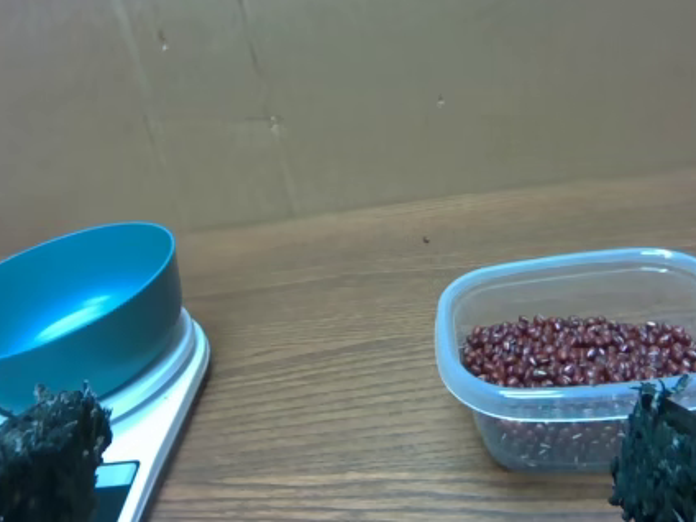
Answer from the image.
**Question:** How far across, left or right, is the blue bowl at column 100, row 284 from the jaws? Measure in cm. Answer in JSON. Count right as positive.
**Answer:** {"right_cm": -22.4}

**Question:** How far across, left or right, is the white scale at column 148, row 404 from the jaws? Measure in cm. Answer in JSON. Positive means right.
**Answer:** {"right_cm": -14.8}

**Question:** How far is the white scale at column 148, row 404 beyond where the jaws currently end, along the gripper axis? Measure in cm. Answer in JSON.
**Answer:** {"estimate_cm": 19.6}

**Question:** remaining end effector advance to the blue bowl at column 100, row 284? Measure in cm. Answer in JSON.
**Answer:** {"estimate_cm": 30.1}

